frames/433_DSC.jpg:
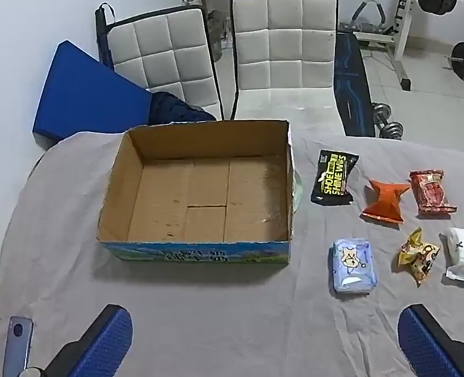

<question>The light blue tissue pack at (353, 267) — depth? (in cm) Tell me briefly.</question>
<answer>About 52.4 centimetres from the camera.</answer>
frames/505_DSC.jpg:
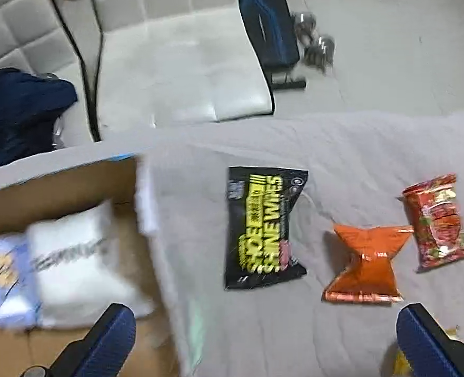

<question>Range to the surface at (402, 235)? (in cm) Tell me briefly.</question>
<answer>Looks like 30.3 centimetres.</answer>
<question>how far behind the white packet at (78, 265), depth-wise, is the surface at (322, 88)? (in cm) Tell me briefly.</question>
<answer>Depth difference is 99.0 centimetres.</answer>
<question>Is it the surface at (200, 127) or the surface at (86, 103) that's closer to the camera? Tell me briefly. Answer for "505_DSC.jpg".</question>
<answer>The surface at (200, 127).</answer>
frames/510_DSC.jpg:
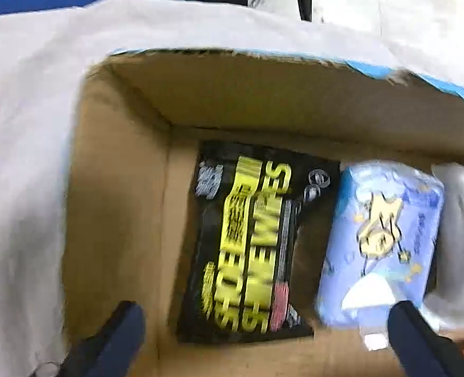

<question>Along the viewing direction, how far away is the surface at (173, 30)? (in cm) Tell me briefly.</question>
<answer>Roughly 21.8 centimetres.</answer>
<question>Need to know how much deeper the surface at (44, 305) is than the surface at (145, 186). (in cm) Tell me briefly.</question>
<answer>Estimated 2.6 centimetres.</answer>
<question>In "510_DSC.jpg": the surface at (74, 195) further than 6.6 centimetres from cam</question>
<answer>yes</answer>
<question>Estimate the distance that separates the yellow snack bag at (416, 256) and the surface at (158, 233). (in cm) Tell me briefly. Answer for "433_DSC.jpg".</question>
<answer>Roughly 49.9 centimetres.</answer>
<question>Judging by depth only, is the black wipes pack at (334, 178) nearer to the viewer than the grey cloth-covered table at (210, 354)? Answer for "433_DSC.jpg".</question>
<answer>no</answer>
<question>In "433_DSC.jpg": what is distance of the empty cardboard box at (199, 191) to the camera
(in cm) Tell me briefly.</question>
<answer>I'd say 67.5 centimetres.</answer>
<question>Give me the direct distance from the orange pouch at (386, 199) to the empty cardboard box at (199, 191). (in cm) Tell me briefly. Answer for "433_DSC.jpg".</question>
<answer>Roughly 37.9 centimetres.</answer>
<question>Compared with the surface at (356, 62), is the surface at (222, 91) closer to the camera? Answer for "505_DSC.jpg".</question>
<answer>yes</answer>
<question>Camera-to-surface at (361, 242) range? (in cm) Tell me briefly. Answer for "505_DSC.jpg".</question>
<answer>That's 30.5 centimetres.</answer>
